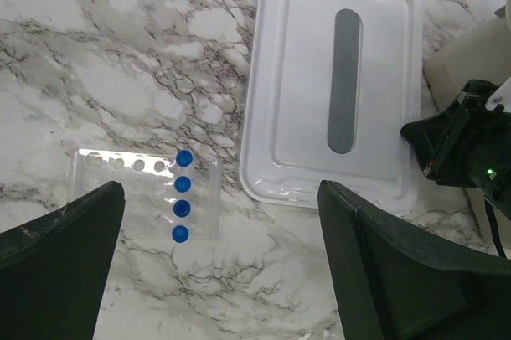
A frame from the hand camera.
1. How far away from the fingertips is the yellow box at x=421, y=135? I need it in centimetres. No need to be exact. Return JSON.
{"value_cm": null}
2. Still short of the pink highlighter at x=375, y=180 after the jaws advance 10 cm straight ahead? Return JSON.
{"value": null}
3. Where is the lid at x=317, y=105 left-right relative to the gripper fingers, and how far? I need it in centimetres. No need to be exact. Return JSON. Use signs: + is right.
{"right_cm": 9}
